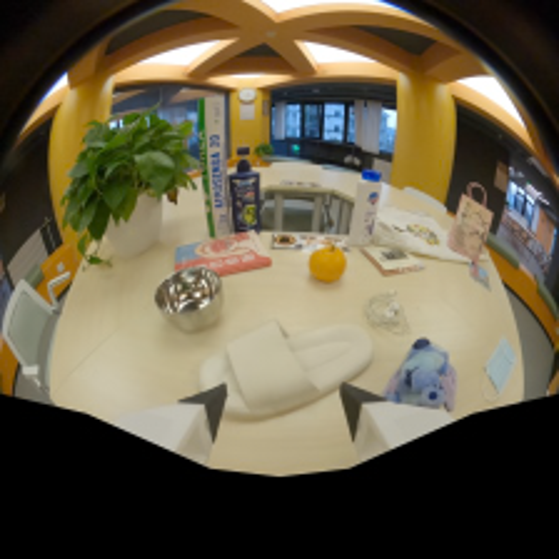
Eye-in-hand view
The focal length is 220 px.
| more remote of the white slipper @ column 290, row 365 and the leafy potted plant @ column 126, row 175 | The leafy potted plant. |
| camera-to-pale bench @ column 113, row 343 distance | 287 mm. |
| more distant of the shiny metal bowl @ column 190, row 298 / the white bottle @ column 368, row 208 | The white bottle. |
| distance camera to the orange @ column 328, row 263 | 398 mm. |
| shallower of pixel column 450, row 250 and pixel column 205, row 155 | Pixel column 205, row 155. |
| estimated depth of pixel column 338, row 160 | 4391 mm. |
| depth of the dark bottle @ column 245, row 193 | 500 mm. |
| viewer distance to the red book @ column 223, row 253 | 483 mm. |
